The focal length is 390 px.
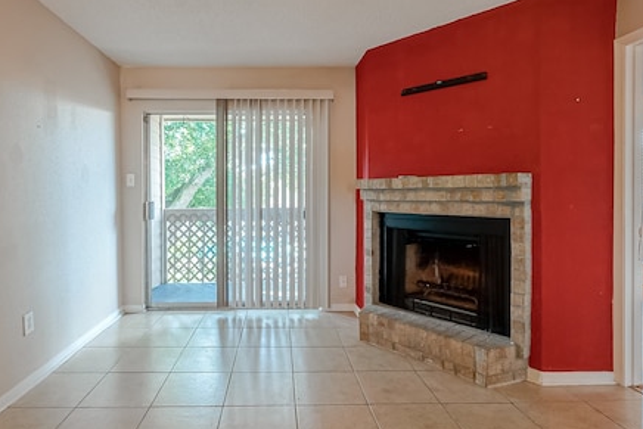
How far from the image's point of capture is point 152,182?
3989 millimetres

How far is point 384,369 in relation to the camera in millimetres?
2568

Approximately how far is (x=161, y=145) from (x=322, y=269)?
8.74 ft

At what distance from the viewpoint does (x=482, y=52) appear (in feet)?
8.39

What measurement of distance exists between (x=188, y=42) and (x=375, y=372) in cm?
269

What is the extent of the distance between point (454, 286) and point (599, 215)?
0.95 m

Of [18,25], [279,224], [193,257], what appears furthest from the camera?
[193,257]

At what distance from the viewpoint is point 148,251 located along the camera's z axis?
359 cm

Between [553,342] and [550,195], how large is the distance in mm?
858

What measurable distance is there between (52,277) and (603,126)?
3.46m

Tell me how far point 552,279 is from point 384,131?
4.98ft

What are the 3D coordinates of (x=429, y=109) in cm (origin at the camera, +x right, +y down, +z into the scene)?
(76, -76, 284)

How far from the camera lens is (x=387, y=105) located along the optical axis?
3.12 m

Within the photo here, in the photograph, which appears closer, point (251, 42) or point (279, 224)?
point (251, 42)

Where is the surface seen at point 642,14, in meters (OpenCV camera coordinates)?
(1.69, -1.07, 2.19)

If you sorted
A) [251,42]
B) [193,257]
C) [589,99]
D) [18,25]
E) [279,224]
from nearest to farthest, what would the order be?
[18,25], [589,99], [251,42], [279,224], [193,257]

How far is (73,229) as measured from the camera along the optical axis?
259cm

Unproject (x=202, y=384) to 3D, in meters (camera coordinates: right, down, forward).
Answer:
(-0.71, 1.00, 2.28)

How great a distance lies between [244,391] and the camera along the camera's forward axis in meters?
2.21

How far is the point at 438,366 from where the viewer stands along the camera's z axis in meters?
2.59

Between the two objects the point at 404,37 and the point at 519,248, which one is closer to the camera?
the point at 519,248

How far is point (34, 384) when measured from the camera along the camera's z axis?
2.16 meters
